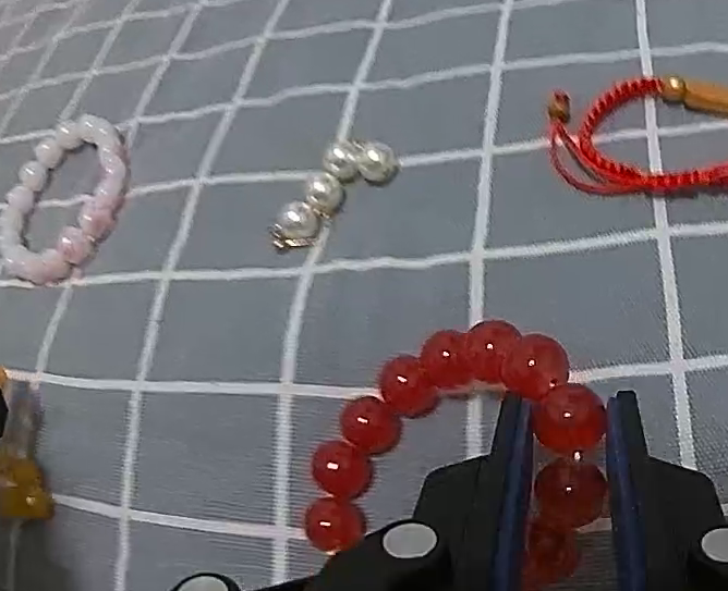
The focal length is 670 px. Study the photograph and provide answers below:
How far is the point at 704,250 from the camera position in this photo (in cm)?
15.5

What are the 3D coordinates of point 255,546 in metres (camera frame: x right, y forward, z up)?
(-0.030, 0.159, -0.062)

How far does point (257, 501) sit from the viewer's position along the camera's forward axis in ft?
0.537

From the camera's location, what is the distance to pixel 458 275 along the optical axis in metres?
0.177

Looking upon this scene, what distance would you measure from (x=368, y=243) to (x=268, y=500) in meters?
0.076

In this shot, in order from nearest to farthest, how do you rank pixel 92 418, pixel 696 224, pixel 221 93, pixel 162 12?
pixel 696 224
pixel 92 418
pixel 221 93
pixel 162 12

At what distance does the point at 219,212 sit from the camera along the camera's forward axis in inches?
8.50

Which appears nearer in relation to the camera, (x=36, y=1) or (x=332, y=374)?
(x=332, y=374)

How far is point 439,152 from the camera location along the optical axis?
200 mm

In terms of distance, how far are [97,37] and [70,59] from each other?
0.059ft

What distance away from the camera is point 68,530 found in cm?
17.9

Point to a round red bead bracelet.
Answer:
[450,369]

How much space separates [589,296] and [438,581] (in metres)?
0.105

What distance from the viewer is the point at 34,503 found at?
0.180 meters

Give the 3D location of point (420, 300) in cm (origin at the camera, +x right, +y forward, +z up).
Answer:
(1.5, 17.6, -0.1)

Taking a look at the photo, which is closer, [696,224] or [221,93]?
[696,224]

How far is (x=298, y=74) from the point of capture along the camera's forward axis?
24.2cm

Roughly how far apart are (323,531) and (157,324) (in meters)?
0.087
